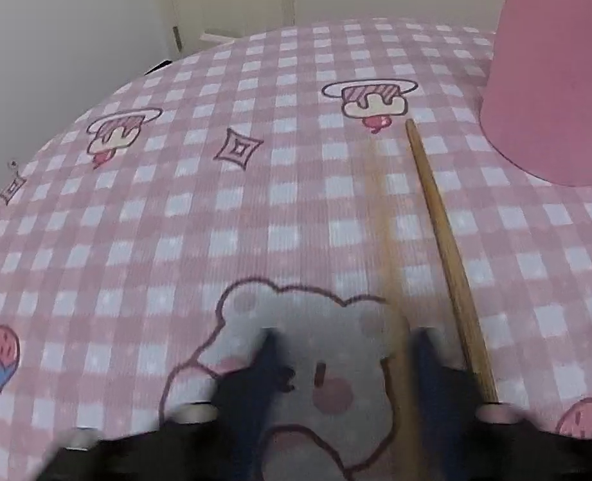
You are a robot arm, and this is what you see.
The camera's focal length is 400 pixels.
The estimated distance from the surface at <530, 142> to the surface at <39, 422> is 0.237 m.
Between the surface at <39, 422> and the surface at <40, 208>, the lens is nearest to the surface at <39, 422>.
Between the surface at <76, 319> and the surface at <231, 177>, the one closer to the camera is the surface at <76, 319>.
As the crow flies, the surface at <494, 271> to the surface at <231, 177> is 0.119 m.
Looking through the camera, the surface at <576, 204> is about 0.148 m away.
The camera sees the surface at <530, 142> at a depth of 0.153 m.
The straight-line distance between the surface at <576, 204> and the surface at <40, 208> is 0.272 m.
